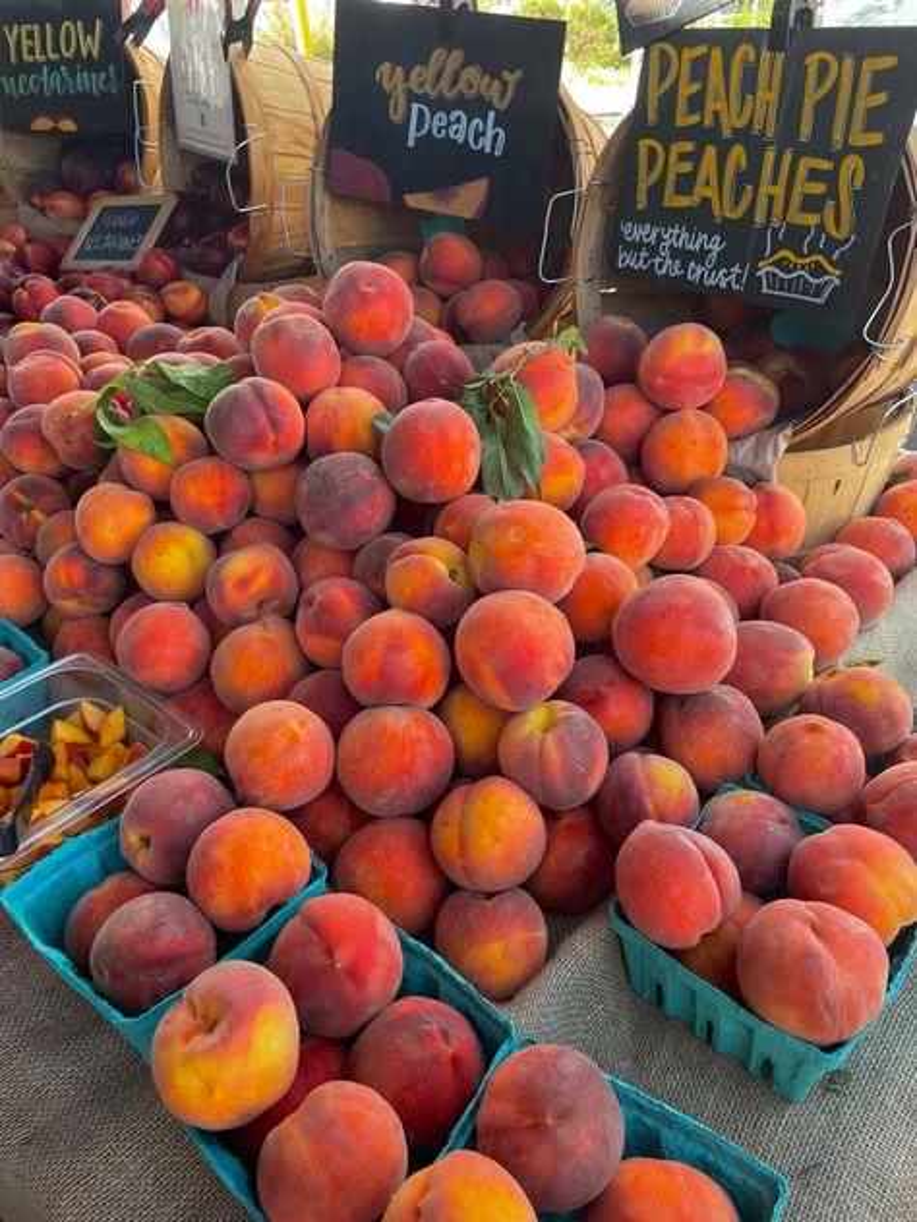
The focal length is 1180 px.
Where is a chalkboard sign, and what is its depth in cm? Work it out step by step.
Pixel: (118, 231)
Endpoints: (62, 265), (175, 198)
Apparent span = sqrt((175 - 62)^2 + (265 - 198)^2) = 131 px
Actual span: about 13.6 cm
Distance = focal length * actual span / apparent span = 1180 * 13.6 / 131 = 122.5 cm
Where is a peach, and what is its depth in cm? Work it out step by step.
Pixel: (552, 1126)
Endpoints: (521, 1050), (585, 1203)
Apparent span = sqrt((585 - 521)^2 + (1203 - 1050)^2) = 166 px
Actual span: about 7.2 cm
Distance = focal length * actual span / apparent span = 1180 * 7.2 / 166 = 51.2 cm
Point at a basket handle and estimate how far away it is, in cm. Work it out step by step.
Pixel: (140, 134)
Endpoints: (138, 78), (146, 190)
Apparent span = sqrt((146 - 138)^2 + (190 - 78)^2) = 112 px
Actual span: about 11.9 cm
Distance = focal length * actual span / apparent span = 1180 * 11.9 / 112 = 125.4 cm
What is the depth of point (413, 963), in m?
0.578
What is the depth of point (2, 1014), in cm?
61.6
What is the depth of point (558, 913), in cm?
64.7
